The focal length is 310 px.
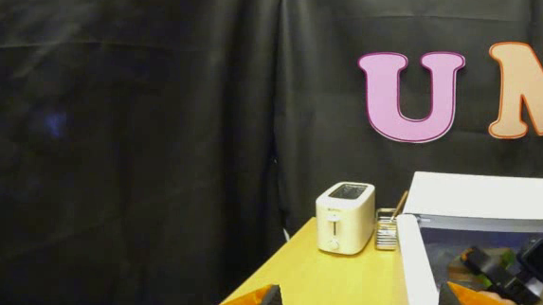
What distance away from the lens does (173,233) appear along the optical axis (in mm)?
690

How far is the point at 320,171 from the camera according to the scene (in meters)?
0.954

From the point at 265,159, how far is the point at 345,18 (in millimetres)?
554

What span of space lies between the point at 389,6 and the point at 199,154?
706 mm

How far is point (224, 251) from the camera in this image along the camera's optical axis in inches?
32.20

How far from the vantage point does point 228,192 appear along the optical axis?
854 mm

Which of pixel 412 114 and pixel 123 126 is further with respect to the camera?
pixel 412 114

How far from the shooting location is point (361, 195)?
712 millimetres

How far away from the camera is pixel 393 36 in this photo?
75.9cm

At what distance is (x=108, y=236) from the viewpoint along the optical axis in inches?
21.58

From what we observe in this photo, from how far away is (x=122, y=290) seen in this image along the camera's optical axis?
0.551 m

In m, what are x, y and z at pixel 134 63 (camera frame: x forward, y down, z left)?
(0.589, -0.210, 0.313)

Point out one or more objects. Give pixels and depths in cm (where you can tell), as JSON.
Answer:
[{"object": "white oven door", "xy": [416, 301], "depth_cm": 22.0}, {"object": "small wire holder", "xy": [387, 228]}, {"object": "small cream toaster", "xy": [345, 217], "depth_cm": 66.5}]

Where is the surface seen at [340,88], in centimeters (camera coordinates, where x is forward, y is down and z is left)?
(87.4, -21.9, -20.0)

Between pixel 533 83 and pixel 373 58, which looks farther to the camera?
pixel 373 58

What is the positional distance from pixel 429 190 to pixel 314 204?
1.729 feet

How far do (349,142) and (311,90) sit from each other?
21.9 centimetres

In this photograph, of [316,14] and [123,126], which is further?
[316,14]
